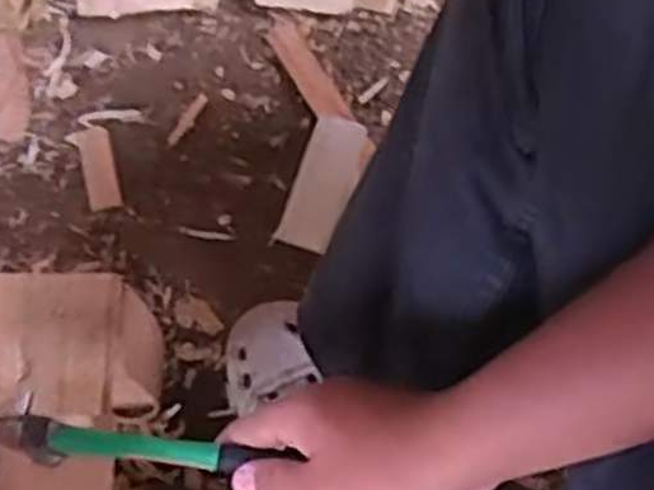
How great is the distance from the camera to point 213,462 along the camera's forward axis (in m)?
0.521

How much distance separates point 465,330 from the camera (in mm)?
513

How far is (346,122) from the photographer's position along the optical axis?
0.784 m

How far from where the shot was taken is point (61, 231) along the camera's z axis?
83.0 cm

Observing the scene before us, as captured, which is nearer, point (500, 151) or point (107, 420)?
point (500, 151)

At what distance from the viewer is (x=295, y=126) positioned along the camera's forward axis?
2.747ft

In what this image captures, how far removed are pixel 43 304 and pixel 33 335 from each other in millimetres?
21

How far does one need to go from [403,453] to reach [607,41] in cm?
20.4

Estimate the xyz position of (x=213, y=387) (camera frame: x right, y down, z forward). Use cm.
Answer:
(-8.6, 10.9, 76.0)

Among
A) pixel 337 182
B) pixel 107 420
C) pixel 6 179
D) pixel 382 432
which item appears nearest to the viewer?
pixel 382 432

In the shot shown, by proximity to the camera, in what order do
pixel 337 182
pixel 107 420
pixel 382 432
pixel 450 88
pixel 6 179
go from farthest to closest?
pixel 6 179 > pixel 337 182 > pixel 107 420 > pixel 450 88 > pixel 382 432

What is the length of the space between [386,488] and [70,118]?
1.742 feet

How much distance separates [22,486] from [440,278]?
27.5 cm

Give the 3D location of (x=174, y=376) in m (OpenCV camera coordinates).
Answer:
(-0.116, 0.100, 0.763)

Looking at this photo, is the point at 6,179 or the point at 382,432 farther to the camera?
the point at 6,179

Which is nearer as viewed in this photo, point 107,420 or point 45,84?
point 107,420

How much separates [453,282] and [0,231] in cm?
46.9

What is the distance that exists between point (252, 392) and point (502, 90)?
32.0 centimetres

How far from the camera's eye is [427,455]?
0.439 meters

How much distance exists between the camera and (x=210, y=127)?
0.848 meters

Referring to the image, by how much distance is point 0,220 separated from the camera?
2.775ft

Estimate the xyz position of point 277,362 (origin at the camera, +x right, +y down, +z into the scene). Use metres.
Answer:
(-0.035, 0.083, 0.703)

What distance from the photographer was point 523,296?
0.493 m
